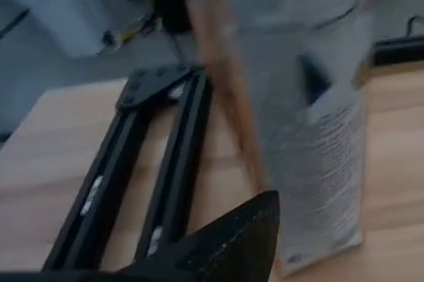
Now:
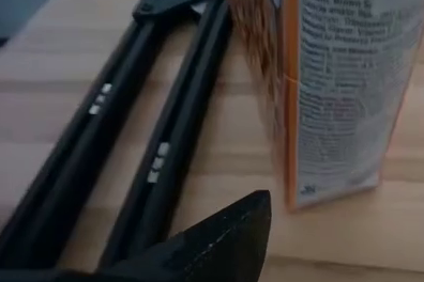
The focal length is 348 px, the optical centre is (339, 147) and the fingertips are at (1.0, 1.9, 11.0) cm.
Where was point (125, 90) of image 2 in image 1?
[115, 180]
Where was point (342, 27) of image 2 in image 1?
[289, 131]
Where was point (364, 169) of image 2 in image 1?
[345, 232]
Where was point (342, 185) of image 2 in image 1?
[326, 249]
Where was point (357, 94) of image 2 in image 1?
[316, 179]
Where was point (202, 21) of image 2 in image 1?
[182, 102]
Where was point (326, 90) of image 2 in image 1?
[287, 181]
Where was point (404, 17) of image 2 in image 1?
[342, 113]
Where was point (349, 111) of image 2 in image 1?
[313, 194]
